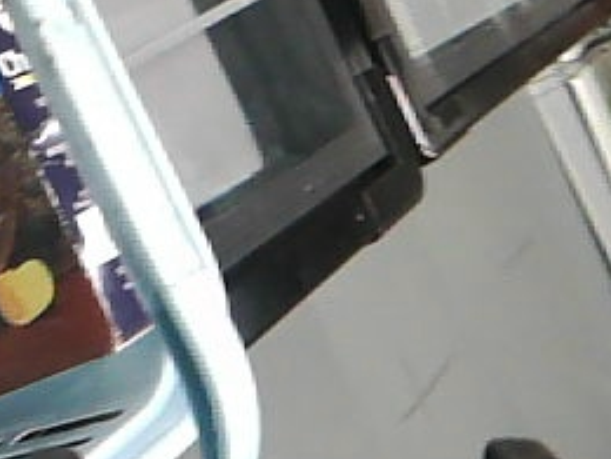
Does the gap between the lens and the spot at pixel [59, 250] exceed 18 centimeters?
yep
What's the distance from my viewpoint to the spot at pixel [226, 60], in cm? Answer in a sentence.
From the viewpoint of this photo, the spot at pixel [226, 60] is 81.9 centimeters away.
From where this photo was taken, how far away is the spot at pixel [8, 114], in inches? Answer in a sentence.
The spot at pixel [8, 114] sits 12.5 inches from the camera.
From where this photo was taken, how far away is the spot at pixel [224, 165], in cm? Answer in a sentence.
The spot at pixel [224, 165] is at a depth of 73.8 centimeters.
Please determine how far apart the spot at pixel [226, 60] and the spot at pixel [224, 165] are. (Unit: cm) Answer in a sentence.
The spot at pixel [224, 165] lies at a distance from the spot at pixel [226, 60] of about 11.3 centimeters.
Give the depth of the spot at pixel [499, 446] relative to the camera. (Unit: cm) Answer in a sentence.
From the lens, the spot at pixel [499, 446] is about 11.8 centimeters away.
